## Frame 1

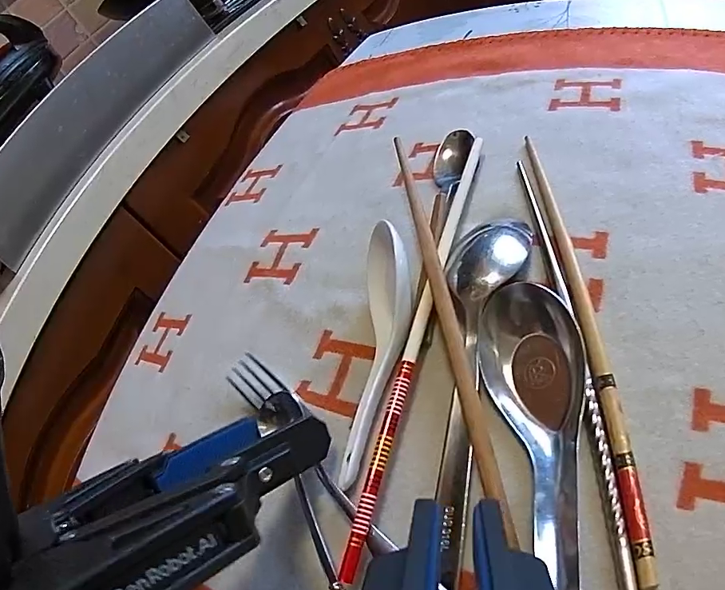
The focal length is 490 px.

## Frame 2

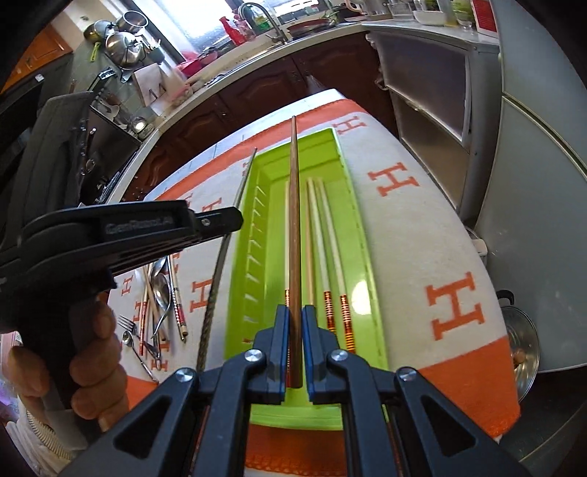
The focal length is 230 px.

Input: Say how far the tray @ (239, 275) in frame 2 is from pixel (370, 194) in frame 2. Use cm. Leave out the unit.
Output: 15.8
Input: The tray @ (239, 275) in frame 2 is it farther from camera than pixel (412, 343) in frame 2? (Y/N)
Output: Y
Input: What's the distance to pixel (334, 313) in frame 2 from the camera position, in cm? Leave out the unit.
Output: 17.9
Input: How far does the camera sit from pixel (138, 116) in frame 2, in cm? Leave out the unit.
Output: 84.5
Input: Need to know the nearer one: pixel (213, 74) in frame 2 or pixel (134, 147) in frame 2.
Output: pixel (134, 147) in frame 2
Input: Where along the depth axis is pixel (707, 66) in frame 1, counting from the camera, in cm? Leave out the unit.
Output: 24.1
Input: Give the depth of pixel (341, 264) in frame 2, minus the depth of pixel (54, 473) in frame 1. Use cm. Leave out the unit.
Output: -16.5
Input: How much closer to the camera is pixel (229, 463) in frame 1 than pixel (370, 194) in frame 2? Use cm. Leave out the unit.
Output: 7.6
